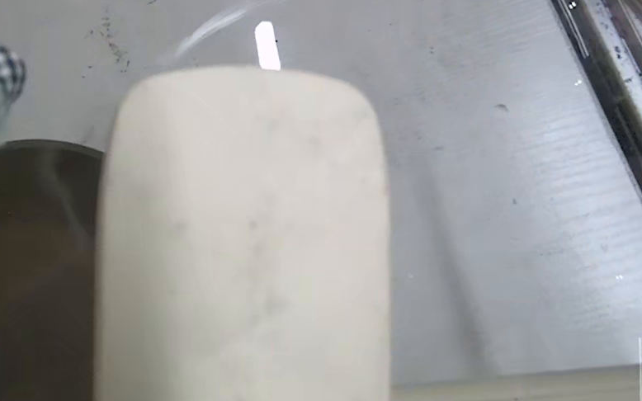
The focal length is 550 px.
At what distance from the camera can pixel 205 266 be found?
0.080m

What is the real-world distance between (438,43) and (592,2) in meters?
0.093

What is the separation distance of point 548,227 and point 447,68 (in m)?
0.107

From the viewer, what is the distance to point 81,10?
43.4 centimetres

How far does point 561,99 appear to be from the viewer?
13.60 inches

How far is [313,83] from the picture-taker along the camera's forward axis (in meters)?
0.090

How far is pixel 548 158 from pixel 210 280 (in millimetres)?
299

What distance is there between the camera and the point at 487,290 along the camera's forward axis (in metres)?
0.328

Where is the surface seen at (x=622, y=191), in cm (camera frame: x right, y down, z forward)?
(16.1, -0.7, 32.9)

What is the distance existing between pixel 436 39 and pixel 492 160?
0.084 m

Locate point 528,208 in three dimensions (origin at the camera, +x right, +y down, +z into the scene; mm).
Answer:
(114, 2, 334)

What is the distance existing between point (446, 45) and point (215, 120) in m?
0.309

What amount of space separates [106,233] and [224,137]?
2.2cm

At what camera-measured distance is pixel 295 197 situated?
83mm

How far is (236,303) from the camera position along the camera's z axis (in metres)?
0.080

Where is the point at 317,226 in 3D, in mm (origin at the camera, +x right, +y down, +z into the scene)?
(-1, 3, 82)

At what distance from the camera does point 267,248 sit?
8.1cm

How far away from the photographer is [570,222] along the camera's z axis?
0.330 metres
